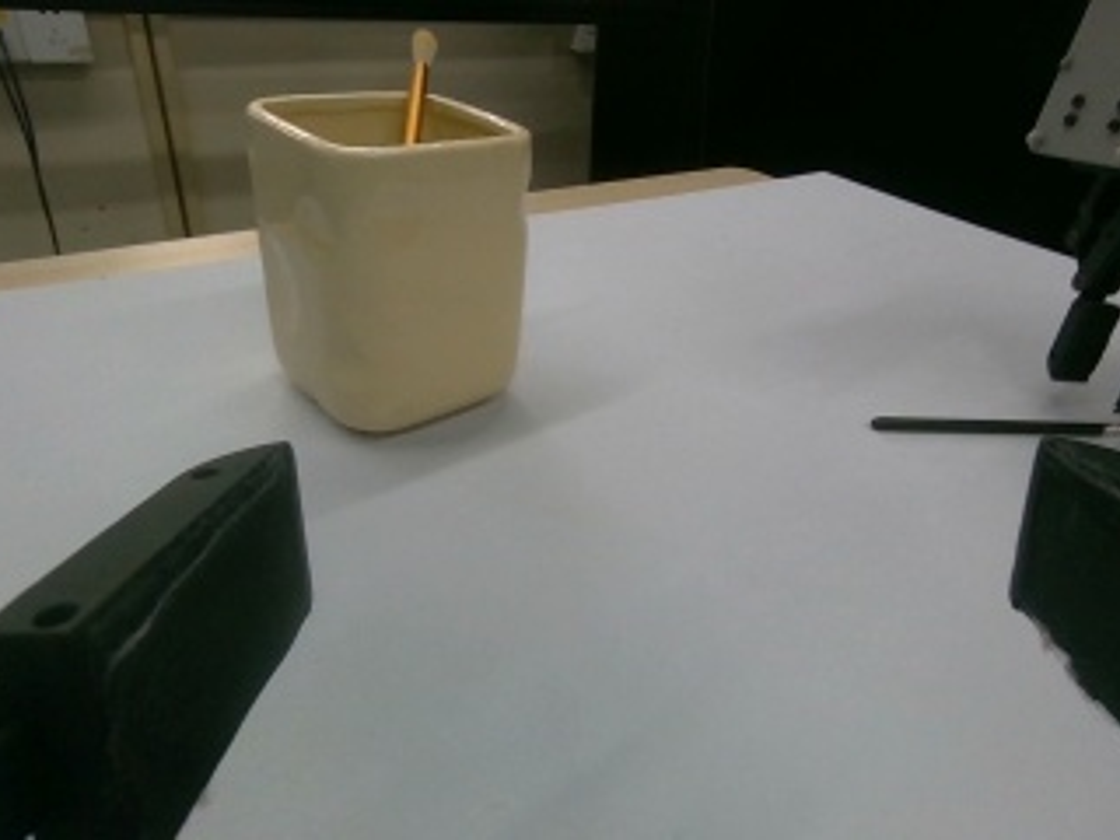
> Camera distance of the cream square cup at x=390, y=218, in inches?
9.6 in
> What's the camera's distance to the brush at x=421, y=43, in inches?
12.0 in
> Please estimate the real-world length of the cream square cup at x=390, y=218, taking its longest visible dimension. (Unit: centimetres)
13.7 cm
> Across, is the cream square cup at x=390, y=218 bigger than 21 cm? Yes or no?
no
